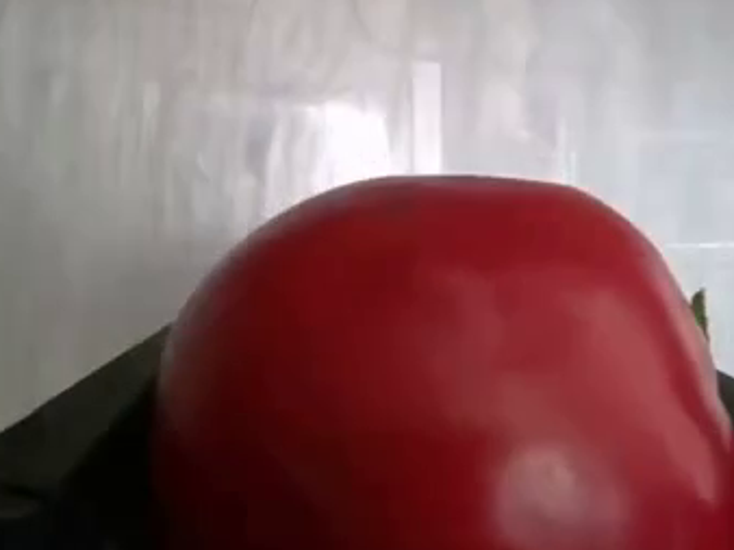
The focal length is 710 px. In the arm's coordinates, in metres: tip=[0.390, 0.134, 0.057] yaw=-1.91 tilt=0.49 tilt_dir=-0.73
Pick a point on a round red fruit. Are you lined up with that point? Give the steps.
Round red fruit: at (459, 407)
Spot straight below the gripper: (394, 356)
Gap right in the image ≈ -0.009 m (as if seen from straight overhead; perspective puts the point's pixel right of the landing spot)
Gap up in the image ≈ 0.000 m
Image right, in the arm's axes = (cos(yaw), sin(yaw)) = (cos(-1.91), sin(-1.91)) = (-0.333, -0.943)
Image up, in the arm's axes = (-sin(yaw), cos(yaw)) = (0.943, -0.333)
Move = gap right · image right + gap up · image up = -0.009 · (-0.333, -0.943) + 0.000 · (0.943, -0.333) = (0.003, 0.008) m
Goal = tip + move = (0.390, 0.134) + (0.003, 0.008) = (0.393, 0.142) m
Length of the move = √(0.003² + 0.008²) = 0.009 m
Lined up (within 0.02 m)? 0.009 < 0.02, so yes
